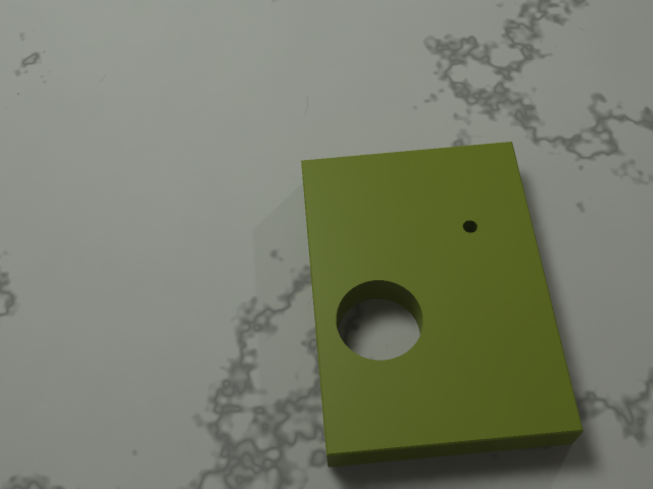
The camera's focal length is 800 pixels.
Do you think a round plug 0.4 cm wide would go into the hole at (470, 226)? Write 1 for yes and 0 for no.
1
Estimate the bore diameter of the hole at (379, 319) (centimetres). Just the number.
2.9
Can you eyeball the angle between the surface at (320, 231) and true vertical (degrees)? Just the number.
90
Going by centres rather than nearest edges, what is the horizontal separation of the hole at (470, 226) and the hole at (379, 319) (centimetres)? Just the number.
4.8
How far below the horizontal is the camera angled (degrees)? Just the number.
61
